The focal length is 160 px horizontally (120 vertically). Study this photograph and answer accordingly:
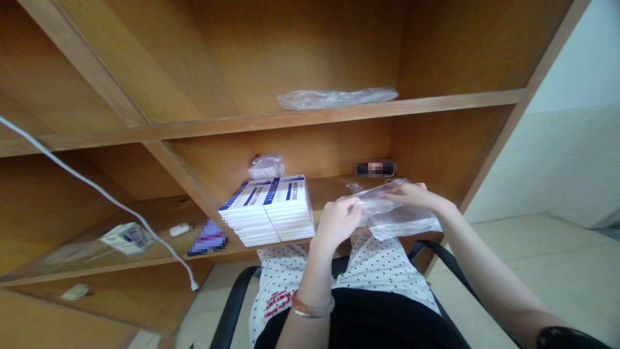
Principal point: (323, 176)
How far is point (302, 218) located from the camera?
1.054 ft

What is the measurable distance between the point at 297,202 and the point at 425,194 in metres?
0.250

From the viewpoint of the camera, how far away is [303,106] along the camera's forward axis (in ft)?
0.988

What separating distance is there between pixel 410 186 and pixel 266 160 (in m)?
0.404

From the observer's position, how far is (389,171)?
25.00 inches

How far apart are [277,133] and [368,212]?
44.2 centimetres

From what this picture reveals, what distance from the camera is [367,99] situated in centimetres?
28.3

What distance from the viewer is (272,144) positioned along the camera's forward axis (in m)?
0.569

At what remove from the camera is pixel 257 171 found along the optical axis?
0.470 meters

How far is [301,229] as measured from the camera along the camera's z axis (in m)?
0.345

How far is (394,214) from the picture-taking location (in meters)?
0.400

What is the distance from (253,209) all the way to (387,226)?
0.302 meters

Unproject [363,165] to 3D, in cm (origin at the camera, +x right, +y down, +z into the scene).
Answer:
(16.9, -6.4, 66.6)

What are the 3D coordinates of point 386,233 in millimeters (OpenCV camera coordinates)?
(146, 175, 364)

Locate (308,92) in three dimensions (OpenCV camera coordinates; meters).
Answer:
(-0.027, -0.201, 0.286)

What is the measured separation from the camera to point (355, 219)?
0.843 feet

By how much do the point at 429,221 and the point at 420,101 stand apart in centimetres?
34.0

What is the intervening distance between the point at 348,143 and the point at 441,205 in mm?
419
